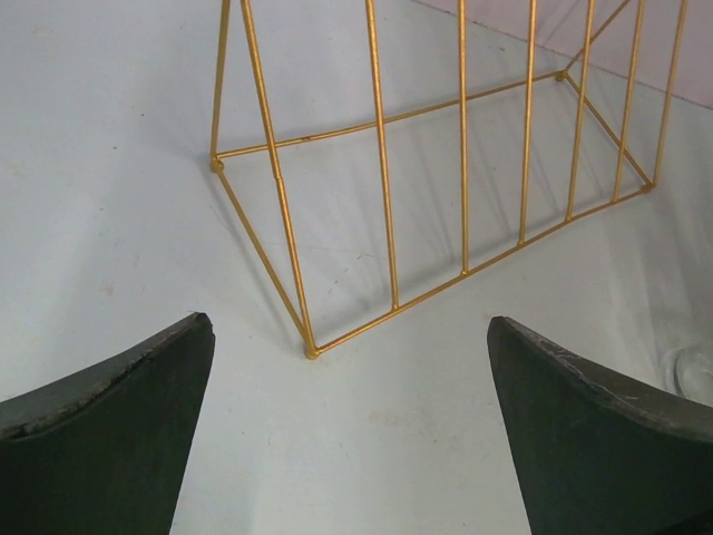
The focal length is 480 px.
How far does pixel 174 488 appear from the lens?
118mm

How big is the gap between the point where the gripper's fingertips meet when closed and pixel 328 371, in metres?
0.245

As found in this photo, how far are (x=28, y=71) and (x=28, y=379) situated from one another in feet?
0.879

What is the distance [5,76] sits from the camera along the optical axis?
0.399 meters

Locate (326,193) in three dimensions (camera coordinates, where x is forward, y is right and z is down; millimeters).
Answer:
(455, -28, -70)

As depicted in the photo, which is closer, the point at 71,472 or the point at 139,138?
the point at 71,472

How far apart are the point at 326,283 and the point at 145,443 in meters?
0.317

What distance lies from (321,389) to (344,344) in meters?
0.042

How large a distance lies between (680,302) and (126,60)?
0.646m

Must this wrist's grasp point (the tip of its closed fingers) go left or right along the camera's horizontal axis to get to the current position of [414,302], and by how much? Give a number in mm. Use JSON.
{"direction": "right", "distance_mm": 56}

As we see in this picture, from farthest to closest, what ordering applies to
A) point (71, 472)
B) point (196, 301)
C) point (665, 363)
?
1. point (665, 363)
2. point (196, 301)
3. point (71, 472)

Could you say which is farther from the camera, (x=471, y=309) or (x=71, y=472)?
(x=471, y=309)

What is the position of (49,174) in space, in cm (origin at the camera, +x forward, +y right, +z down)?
(37.7, -24.4, -7.4)

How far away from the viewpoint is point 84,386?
0.292ft

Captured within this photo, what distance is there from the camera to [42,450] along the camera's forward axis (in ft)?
0.224

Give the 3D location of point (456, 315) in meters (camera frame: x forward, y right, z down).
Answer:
(0.446, 0.093, 0.045)

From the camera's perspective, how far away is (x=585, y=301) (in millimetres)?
506

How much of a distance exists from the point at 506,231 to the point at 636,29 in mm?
370

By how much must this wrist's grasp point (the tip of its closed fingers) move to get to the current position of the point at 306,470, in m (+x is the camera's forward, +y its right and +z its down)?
(0.200, -0.033, 0.131)

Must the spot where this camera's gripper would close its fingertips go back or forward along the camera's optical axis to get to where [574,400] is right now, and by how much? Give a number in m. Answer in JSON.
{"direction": "back", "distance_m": 0.058}

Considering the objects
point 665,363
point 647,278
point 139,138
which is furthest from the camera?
point 647,278

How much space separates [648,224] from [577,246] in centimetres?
13.3

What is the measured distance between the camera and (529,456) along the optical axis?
114 millimetres

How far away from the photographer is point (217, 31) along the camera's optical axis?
0.495 m

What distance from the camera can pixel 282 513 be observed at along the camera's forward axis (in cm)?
33.3

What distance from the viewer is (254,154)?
17.59 inches

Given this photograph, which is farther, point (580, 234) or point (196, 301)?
point (580, 234)
